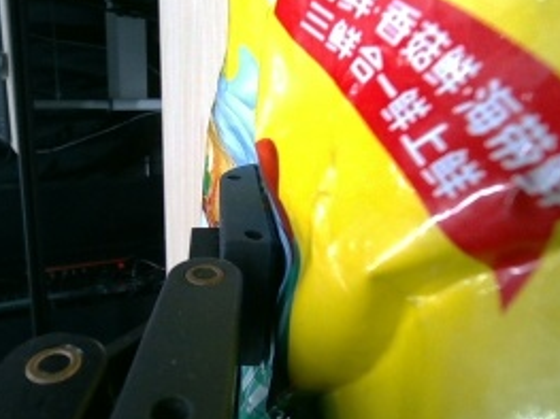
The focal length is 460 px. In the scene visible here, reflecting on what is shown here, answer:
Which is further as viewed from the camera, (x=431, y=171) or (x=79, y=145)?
(x=79, y=145)

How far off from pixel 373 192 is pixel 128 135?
196.9 centimetres

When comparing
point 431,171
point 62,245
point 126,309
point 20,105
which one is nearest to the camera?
point 431,171

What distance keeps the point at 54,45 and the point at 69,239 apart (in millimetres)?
781

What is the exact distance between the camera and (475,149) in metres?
0.05

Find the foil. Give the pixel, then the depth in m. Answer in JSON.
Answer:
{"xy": [473, 215], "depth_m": 0.054}

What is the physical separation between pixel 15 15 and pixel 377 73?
1.25 m

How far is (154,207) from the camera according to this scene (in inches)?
78.13

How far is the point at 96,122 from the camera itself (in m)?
1.76

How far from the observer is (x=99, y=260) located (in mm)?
1986

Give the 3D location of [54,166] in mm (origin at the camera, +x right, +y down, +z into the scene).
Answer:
(-892, -169, 1736)

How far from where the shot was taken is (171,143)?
0.52 m

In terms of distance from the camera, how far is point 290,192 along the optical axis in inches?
3.17

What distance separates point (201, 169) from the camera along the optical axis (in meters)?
0.45

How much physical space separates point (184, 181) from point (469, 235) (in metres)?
0.46

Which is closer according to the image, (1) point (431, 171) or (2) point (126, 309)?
(1) point (431, 171)

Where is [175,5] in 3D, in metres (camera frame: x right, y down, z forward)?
(-0.110, -0.214, 0.471)

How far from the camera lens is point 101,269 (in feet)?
6.56
